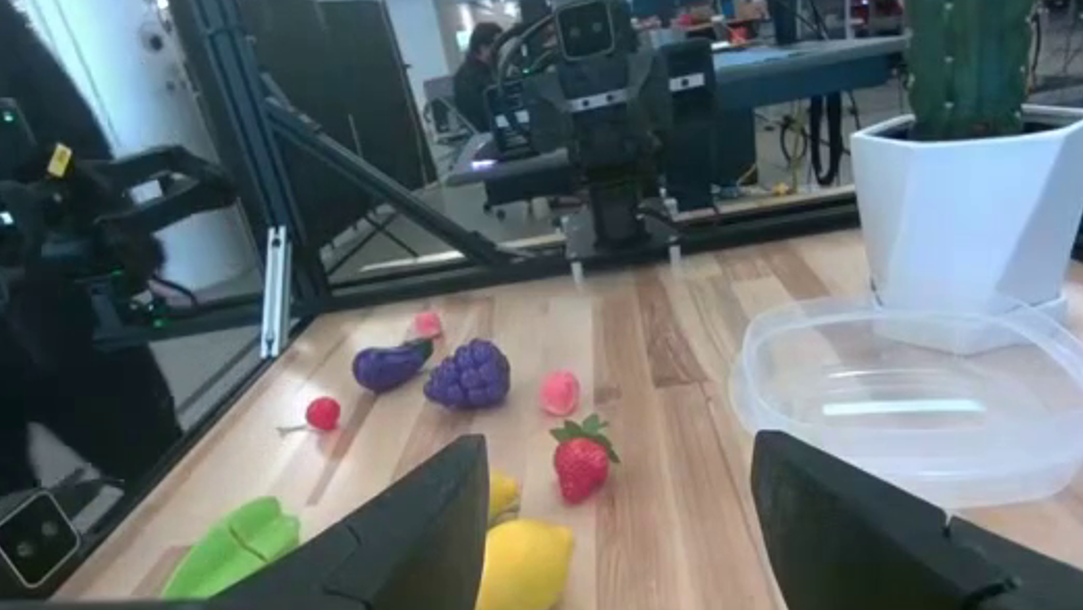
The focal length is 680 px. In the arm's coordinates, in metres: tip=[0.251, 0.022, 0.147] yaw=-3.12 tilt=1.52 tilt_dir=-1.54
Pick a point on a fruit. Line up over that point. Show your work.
Fruit: pixel (530, 546)
Where the gripper would land: below the image
Gap right in the image: about -0.042 m
Gap up in the image: about 0.146 m
Image right, in the arm's axes = (cos(yaw), sin(yaw)) = (cos(-3.12), sin(-3.12)) = (-1.000, -0.022)
Image up, in the arm's axes = (-sin(yaw), cos(yaw)) = (0.022, -1.000)
Move = gap right * image right + gap up * image up = -0.042 * (-1.000, -0.022) + 0.146 * (0.022, -1.000) = (0.045, -0.145) m
Goal = tip + move = (0.251, 0.022) + (0.045, -0.145) = (0.296, -0.123) m
Distance to move = sqrt(0.045^2 + (-0.145)^2) = 0.152 m
Lined up to begin with (within 0.02 m)? 0.152 >= 0.02, so no
